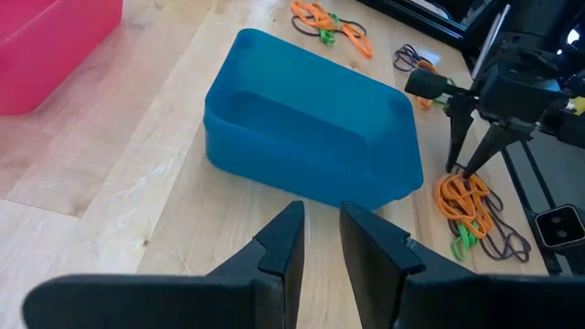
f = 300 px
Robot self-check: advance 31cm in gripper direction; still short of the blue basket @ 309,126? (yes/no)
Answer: No.
